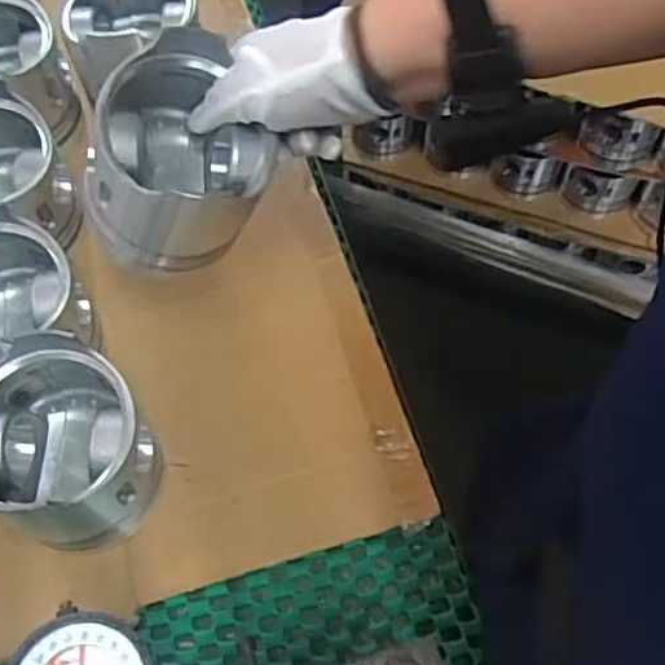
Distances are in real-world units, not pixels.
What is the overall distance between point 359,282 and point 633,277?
821mm

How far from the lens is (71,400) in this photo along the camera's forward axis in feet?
1.622

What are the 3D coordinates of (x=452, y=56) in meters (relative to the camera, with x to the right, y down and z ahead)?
(0.060, -0.140, 0.404)

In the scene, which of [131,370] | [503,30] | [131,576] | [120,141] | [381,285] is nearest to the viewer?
[503,30]

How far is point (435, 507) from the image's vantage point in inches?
19.49

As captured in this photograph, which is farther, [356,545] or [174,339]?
[174,339]

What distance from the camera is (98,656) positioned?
0.292 metres

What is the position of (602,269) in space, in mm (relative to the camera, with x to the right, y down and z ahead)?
(428, -99, 1272)

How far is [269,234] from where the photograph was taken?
0.590 meters

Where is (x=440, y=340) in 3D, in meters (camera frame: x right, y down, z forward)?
(0.234, 0.020, 1.713)

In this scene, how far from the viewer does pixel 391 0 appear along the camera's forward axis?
1.346ft

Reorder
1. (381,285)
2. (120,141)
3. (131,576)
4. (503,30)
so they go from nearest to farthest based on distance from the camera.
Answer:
1. (503,30)
2. (120,141)
3. (131,576)
4. (381,285)

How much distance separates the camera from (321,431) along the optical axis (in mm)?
524

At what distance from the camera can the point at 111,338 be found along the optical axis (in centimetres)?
55.6

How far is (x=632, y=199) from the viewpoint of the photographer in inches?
46.71

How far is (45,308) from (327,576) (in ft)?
0.804

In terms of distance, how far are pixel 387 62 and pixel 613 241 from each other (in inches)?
36.06

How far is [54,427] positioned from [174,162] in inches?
7.37

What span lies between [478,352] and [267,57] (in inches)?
52.94

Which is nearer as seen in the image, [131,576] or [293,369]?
[131,576]

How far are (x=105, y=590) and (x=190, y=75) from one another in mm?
320

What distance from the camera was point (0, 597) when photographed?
1.561 ft
